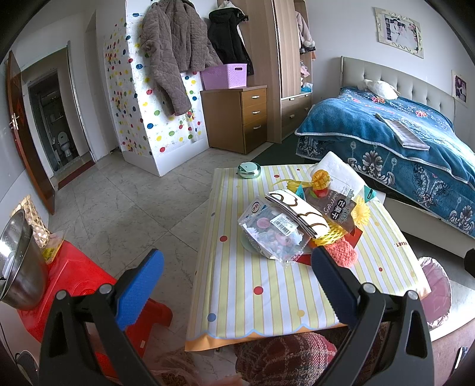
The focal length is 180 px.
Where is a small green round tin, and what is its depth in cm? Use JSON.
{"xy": [248, 170], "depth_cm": 50.1}
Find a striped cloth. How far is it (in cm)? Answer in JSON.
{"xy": [267, 294], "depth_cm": 25.1}
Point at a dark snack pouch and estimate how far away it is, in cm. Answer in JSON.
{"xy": [334, 209], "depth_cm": 29.7}
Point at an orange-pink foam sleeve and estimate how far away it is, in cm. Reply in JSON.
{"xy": [341, 251], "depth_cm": 26.3}
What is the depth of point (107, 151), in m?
2.20
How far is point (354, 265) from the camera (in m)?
0.26
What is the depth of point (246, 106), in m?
1.31
